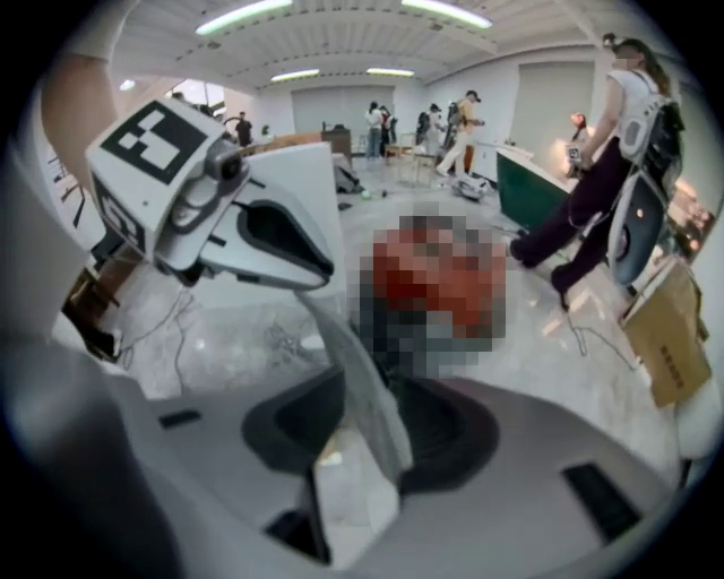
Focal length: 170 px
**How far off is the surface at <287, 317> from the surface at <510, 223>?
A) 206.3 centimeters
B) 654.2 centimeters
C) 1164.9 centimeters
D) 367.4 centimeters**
A)

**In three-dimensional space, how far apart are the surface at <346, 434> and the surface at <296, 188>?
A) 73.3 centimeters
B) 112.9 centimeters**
A)

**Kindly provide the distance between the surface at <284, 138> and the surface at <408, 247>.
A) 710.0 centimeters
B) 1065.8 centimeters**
A)

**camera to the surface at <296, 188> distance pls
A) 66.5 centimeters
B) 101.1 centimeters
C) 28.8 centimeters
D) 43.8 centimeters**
D)

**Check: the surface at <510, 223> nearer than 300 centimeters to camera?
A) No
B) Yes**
B)

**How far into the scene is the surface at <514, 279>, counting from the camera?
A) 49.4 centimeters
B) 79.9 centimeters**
B)

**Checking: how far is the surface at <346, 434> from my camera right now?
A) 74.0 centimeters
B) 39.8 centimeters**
B)

